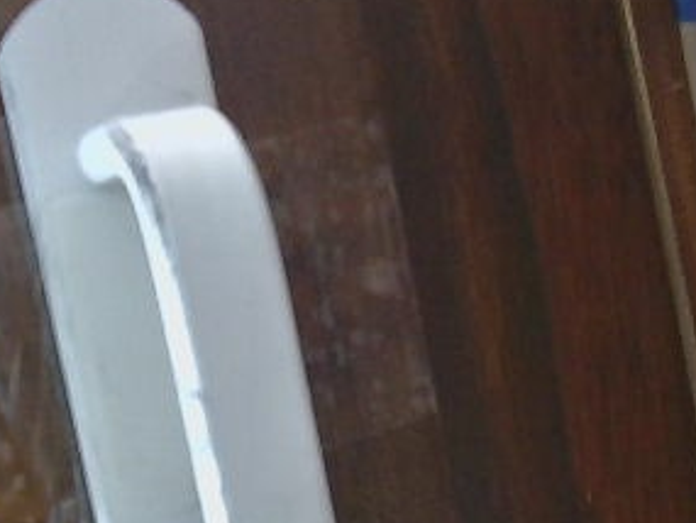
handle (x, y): column 201, row 358
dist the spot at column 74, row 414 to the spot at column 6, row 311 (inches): 0.8
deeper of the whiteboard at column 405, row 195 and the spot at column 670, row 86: Not in the image.
